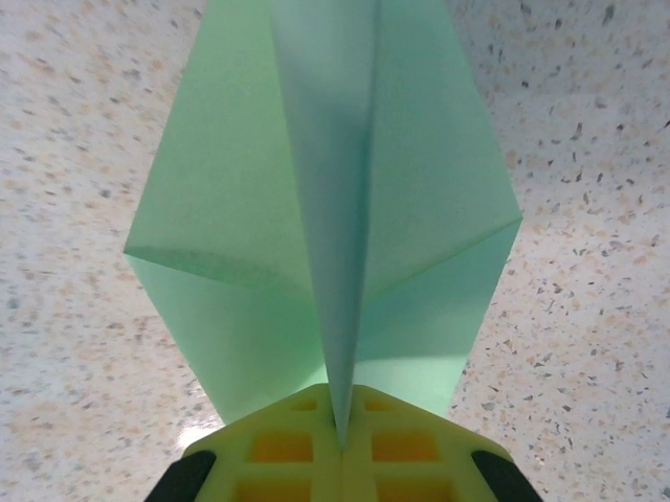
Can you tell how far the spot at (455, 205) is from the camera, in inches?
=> 3.6 inches
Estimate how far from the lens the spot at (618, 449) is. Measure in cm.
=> 14.7 centimetres
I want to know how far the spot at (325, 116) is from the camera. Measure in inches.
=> 3.5 inches
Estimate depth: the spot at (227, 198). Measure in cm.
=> 9.1 centimetres
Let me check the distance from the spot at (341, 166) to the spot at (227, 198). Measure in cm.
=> 2.6 centimetres
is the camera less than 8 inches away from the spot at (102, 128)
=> yes
